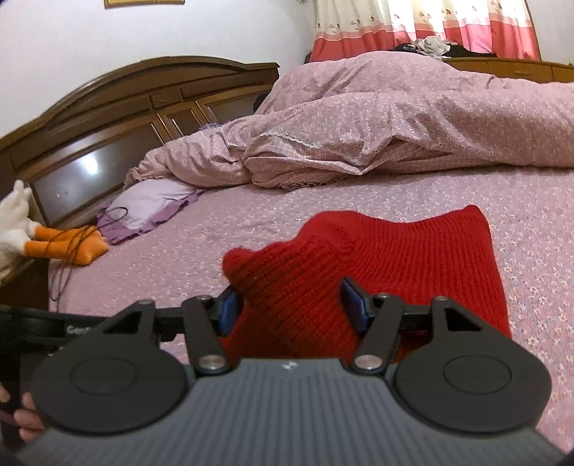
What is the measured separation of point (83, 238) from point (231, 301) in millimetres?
698

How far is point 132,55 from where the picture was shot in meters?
1.02

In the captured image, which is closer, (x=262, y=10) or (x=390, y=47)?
(x=262, y=10)

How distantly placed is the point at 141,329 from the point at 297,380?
0.171 ft

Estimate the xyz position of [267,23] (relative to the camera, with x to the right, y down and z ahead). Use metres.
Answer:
(-0.203, -1.695, 1.844)

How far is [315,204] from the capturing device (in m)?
0.52

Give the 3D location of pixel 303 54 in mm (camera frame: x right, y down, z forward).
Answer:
(126, -1630, 2276)

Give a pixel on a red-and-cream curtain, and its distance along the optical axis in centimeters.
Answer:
[423, 25], 182.5 centimeters

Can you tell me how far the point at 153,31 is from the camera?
108.7 centimetres

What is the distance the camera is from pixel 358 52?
81.77 inches

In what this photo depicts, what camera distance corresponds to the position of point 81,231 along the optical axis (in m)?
0.60

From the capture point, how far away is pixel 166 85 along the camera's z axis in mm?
1204

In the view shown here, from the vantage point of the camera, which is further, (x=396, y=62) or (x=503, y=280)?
(x=396, y=62)

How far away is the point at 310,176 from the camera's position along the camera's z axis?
59.5 cm

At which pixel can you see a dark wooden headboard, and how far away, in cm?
(118, 118), 101.7 cm

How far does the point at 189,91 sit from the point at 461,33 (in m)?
2.36

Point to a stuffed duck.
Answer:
(21, 229)

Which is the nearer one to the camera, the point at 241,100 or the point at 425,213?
the point at 425,213

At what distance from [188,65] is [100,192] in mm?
911

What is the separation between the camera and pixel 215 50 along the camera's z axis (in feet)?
4.83

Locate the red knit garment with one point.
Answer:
[412,258]
